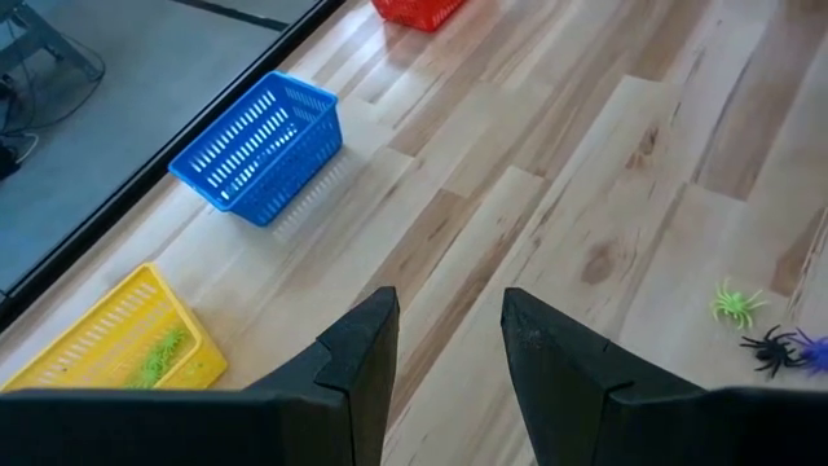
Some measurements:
Which way, left or right, is the wrong direction to pan the camera to centre the yellow basket at (x=96, y=356)?
Right.
Would the blue basket at (x=263, y=149) be cut away before the middle if you cropped the photo bit by bit from its left side?
Yes.
